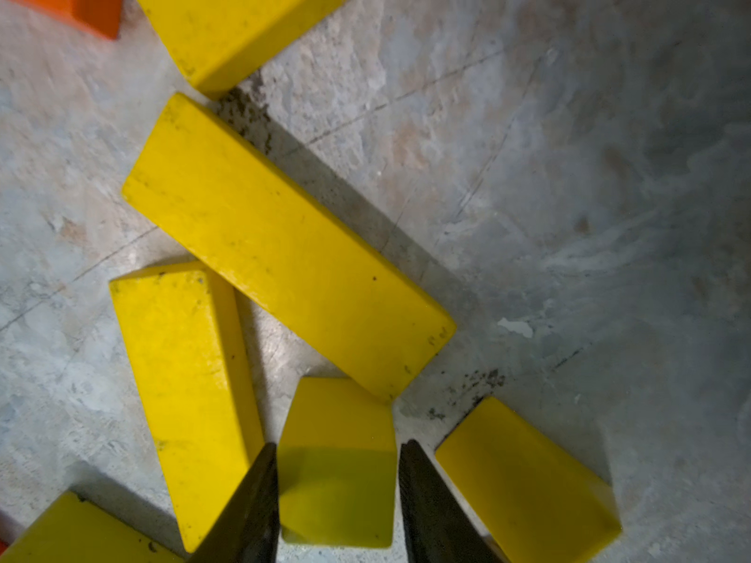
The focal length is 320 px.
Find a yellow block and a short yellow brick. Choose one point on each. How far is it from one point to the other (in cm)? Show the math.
Yellow block: at (173, 303), depth: about 8.6 cm
Short yellow brick: at (336, 454), depth: about 7.8 cm
Offset in the image plane: about 5.6 cm
Depth offset = 8.6 - 7.8 = 0.8 cm
Straight-line distance = sqrt(offset in the image plane^2 + depth offset^2) = sqrt(5.6^2 + 0.8^2) = 5.7 cm
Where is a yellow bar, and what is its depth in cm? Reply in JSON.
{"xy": [543, 503], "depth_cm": 8.8}
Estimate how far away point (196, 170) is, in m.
0.077
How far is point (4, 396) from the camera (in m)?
0.111
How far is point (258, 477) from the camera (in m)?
0.078
